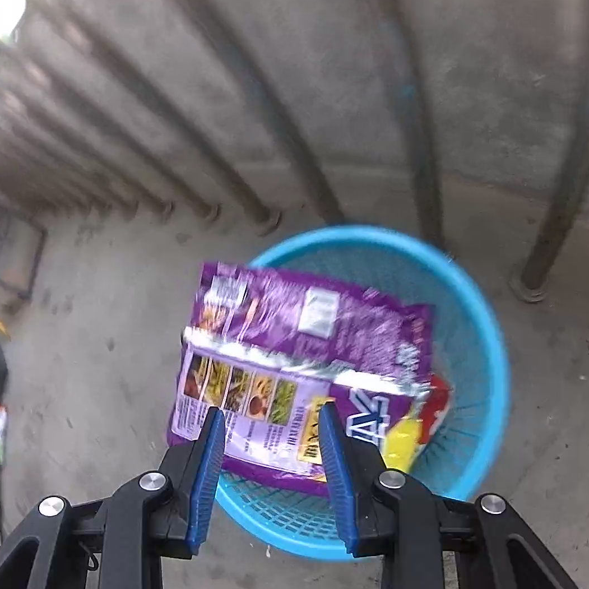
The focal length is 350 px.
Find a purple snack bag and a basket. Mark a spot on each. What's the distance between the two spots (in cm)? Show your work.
Purple snack bag: pixel (273, 344), depth ≈ 25.5 cm
Basket: pixel (389, 261), depth ≈ 25.5 cm
Offset in the image plane ≈ 11.1 cm
Depth offset = 25.5 - 25.5 = 0.0 cm
Distance = √(offset in the image plane² + depth offset²) = √(11.1² + 0.0²) = 11.1 cm
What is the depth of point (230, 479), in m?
0.260
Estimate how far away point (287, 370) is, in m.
0.250
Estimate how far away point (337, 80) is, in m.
0.356
